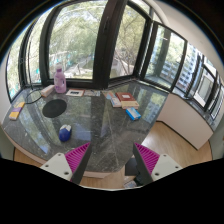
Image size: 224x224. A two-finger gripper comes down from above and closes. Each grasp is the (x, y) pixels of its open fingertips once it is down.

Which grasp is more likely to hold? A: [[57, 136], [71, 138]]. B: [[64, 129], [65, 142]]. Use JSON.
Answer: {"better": "A", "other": "finger_hits_object"}

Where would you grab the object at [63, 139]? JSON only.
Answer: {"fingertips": [[58, 133], [72, 134]]}

